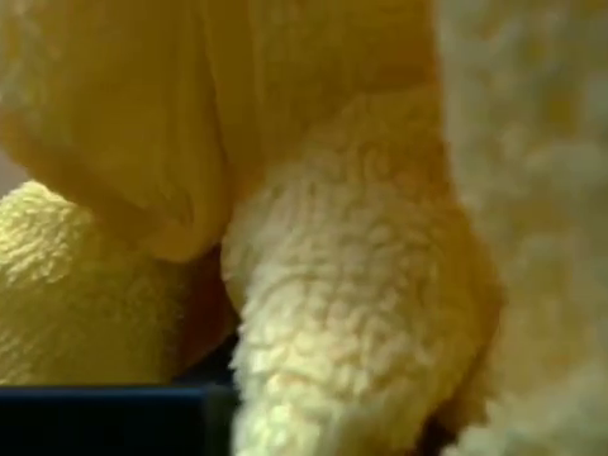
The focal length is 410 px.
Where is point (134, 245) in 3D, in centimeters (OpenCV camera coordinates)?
(-2.8, 0.3, 6.9)

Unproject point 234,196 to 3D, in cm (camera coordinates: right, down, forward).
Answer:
(-1.1, -0.5, 6.5)

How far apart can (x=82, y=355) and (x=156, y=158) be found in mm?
33

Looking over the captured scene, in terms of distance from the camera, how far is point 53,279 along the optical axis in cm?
6.4

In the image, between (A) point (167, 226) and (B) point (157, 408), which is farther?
(A) point (167, 226)

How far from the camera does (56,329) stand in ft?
0.21

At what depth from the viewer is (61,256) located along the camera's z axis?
0.07m

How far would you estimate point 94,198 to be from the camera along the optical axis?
2.56 inches

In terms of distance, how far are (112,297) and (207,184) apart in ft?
0.08

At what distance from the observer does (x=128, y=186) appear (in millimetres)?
64

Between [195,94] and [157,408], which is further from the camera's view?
[195,94]

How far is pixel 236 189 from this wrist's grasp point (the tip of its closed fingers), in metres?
0.06

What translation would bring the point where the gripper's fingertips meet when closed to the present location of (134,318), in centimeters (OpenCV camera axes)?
(-4.1, -0.4, -4.0)

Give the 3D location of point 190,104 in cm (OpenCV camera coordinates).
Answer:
(-1.7, -1.8, 6.1)

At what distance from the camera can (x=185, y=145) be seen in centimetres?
6.2

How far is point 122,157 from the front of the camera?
0.205ft

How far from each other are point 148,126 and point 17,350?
0.127 ft

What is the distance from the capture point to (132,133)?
0.06m

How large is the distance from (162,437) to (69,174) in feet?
0.15

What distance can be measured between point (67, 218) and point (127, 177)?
0.01m

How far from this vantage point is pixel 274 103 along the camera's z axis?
0.06m

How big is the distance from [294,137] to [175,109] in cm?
1.8
